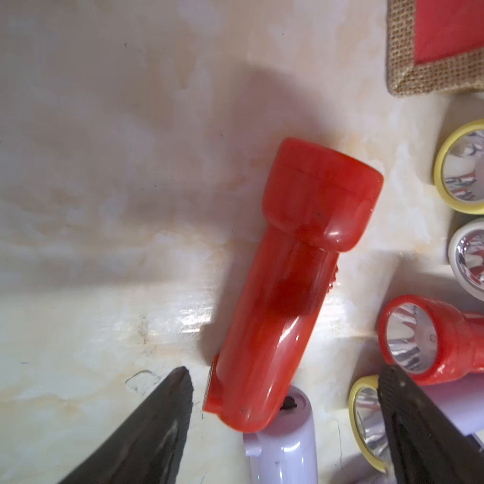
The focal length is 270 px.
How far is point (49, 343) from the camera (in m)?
0.114
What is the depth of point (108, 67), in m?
0.098
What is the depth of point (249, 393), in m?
0.118
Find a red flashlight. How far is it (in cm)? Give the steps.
Pixel: (295, 268)
Edges: (237, 431), (335, 151)
Size in pixels = √((335 - 237)² + (431 - 151)²) = 297 px
Actual size ≈ 12.0 cm
Distance = focal length · actual size / size in pixels = 270 · 12.0 / 297 = 10.9 cm
